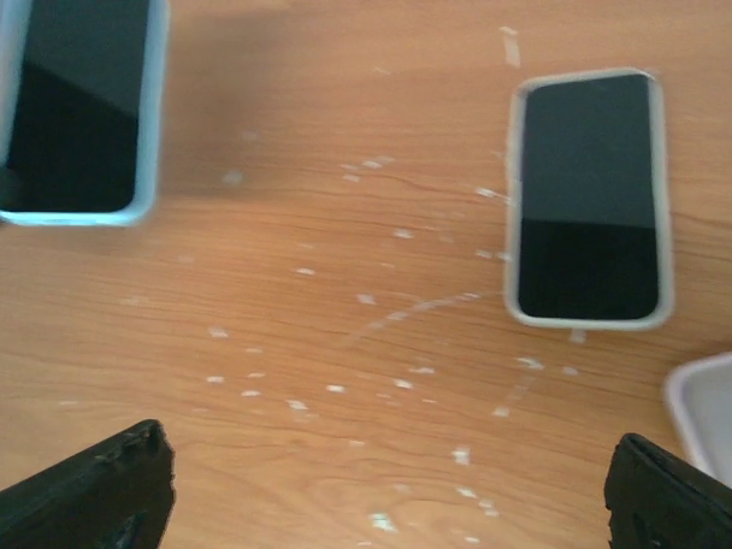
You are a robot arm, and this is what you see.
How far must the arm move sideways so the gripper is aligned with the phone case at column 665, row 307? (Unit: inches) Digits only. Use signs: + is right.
5.1

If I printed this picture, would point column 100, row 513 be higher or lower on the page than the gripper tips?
lower

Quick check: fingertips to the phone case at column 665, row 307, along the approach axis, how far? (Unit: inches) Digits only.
4.8

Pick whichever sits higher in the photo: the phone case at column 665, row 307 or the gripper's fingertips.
the phone case at column 665, row 307

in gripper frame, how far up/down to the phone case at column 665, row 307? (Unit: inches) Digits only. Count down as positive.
1.5

